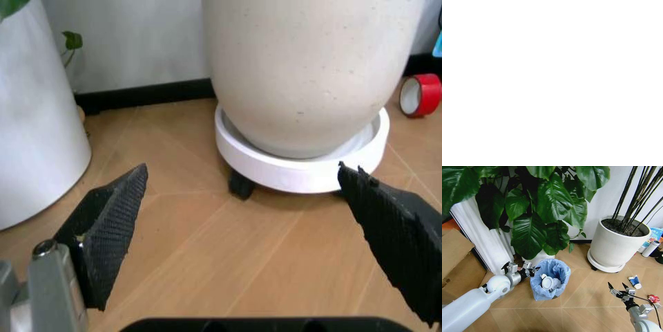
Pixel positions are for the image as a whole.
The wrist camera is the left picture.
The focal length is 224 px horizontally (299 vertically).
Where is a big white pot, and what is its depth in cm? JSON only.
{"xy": [303, 69], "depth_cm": 32.7}
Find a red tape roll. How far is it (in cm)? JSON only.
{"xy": [418, 93], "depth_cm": 62.9}
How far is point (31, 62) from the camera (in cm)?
48.6
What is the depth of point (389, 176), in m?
0.51
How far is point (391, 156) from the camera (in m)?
0.55
